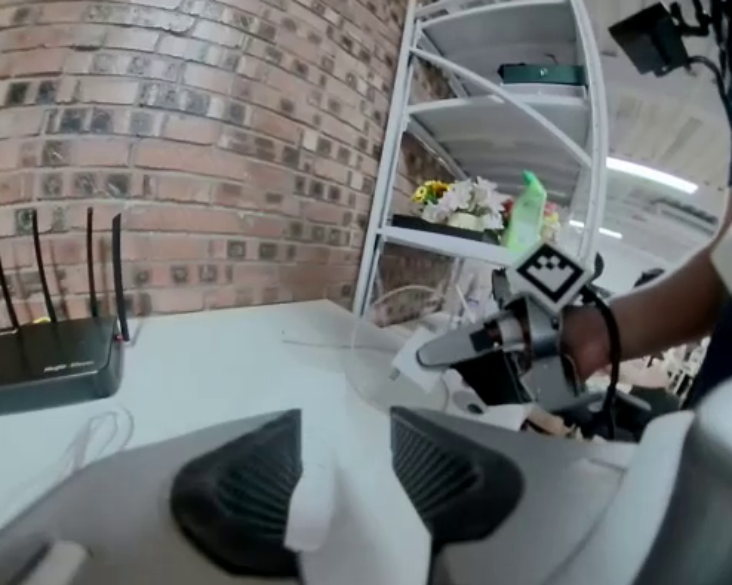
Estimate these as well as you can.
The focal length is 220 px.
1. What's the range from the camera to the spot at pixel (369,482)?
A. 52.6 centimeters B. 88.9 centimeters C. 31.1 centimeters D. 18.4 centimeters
D.
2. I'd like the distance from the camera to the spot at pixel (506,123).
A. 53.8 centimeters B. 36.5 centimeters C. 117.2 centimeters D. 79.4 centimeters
A.
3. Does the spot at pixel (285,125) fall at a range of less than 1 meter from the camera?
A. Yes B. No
A.
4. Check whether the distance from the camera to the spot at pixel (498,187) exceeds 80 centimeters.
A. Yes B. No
A.
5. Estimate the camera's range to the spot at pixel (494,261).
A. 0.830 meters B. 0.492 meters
B.
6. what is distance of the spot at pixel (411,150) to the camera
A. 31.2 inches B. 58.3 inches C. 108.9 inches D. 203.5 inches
A.
